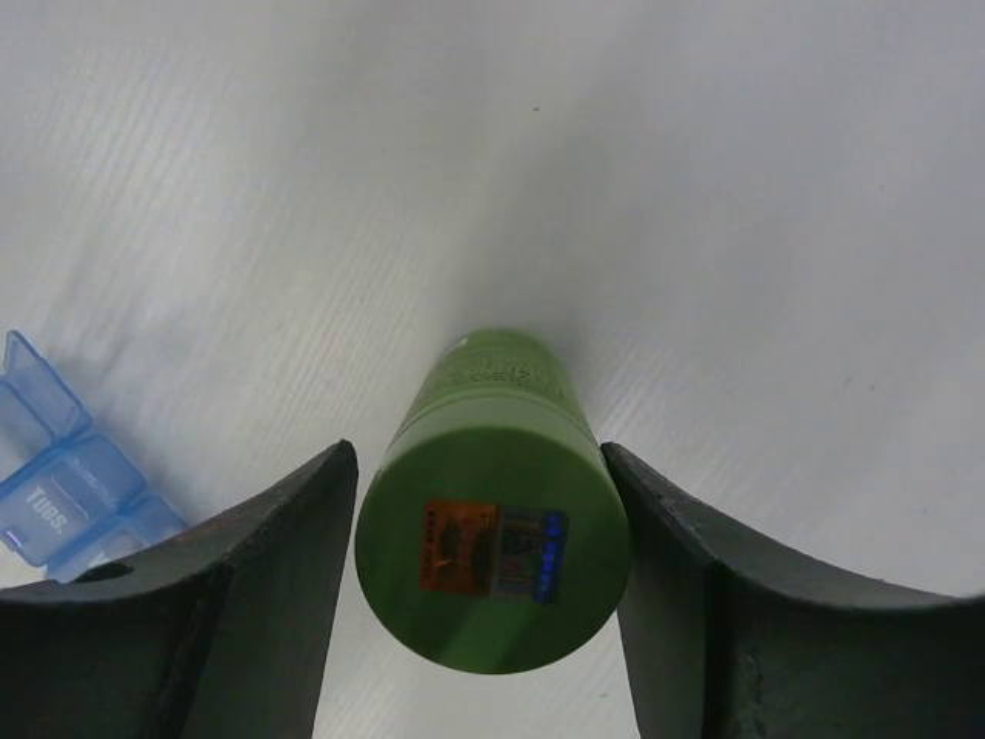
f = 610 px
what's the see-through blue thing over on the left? It's part of a pill organizer, with a compartment lid marked "Tues."
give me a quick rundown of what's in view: A green bottle with a shiny holographic sticker on its cap sits between two dark gripper fingers. Part of a translucent blue pill organizer is at the left edge. Both are on a plain pale surface.
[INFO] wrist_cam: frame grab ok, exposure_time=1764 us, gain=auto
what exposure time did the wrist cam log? 1764 us
How far is the green bottle at (493, 522) laterally from where the fingertips are? Use a full sentence. The TCP must translate sideways to align with the green bottle at (493, 522), by 0.4 cm right.
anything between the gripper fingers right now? Yes, a green bottle is between the fingers, with its capped end facing the camera.
